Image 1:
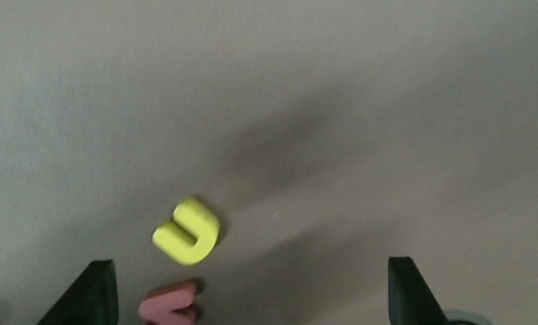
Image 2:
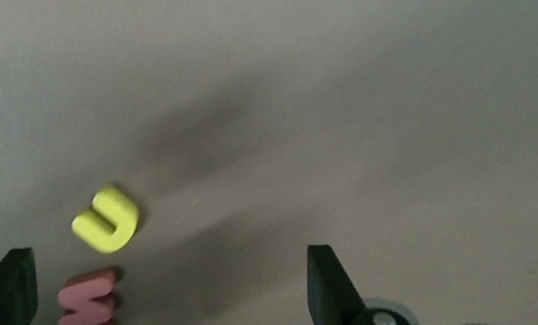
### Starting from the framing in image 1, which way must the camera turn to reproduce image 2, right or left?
right

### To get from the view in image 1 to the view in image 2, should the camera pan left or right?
right

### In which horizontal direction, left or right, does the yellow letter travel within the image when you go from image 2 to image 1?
right

